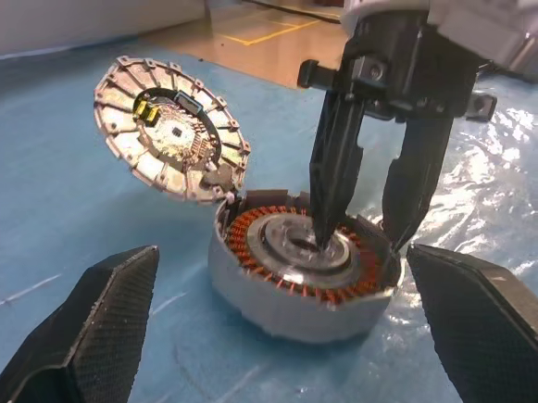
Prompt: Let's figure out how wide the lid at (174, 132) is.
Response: 9.4 centimeters

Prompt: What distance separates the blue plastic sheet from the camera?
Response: 24.9 centimeters

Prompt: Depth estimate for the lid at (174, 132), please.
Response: 20.8 centimeters

